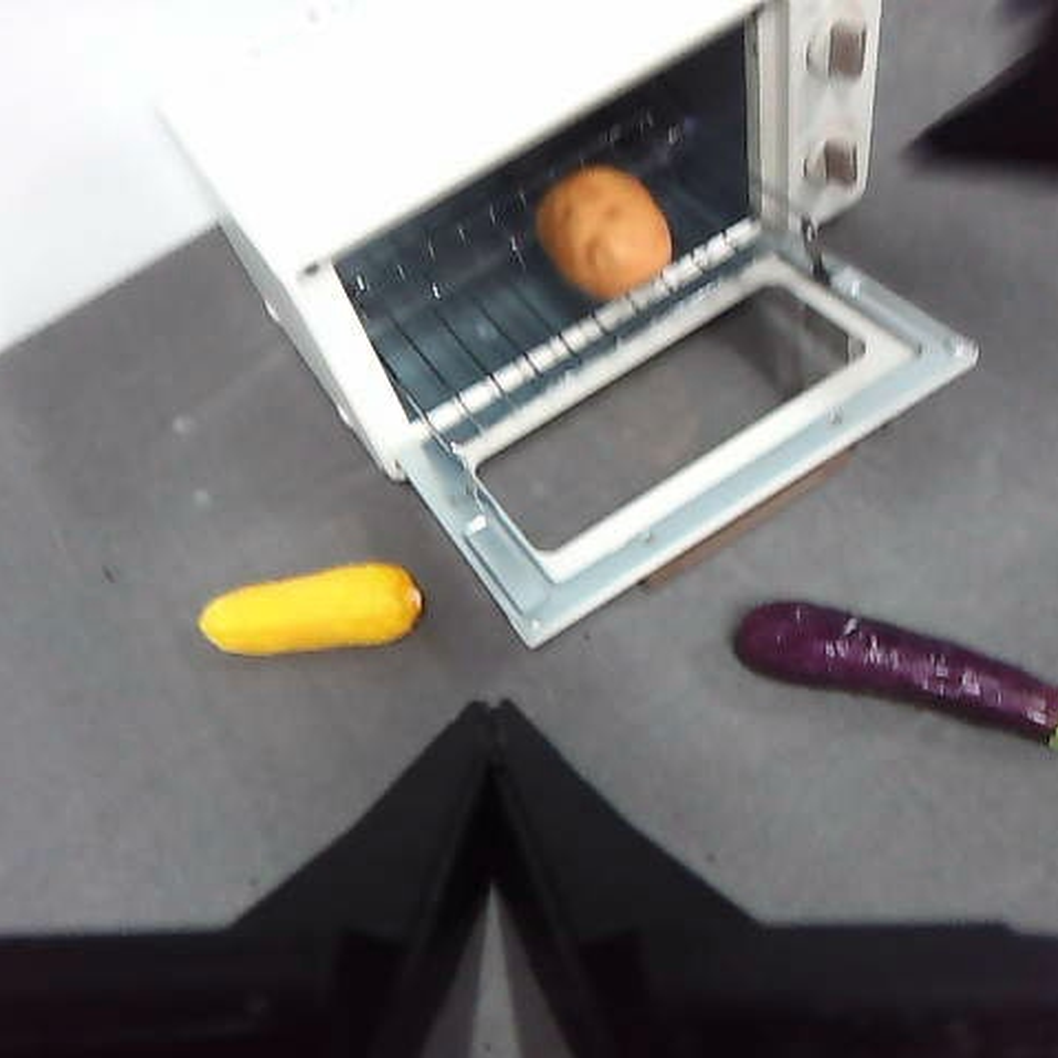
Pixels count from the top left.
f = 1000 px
In terms of distance to the camera, between the table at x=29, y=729 and the oven the larger belongs to the table.
To grasp the potato, the gripper must open about 6.7 cm.
The camera sees the potato at a depth of 57.5 cm.
